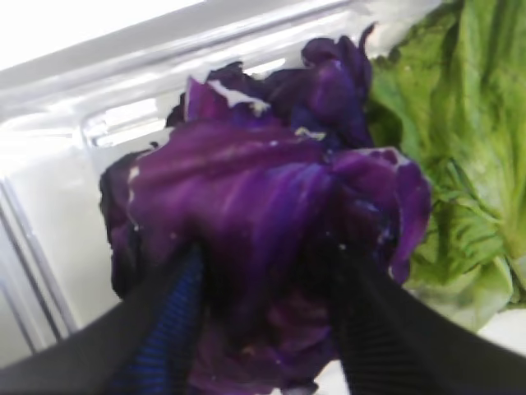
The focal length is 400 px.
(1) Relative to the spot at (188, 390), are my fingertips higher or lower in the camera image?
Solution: higher
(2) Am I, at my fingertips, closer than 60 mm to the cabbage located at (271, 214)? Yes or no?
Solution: yes
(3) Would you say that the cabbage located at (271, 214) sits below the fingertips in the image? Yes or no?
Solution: no
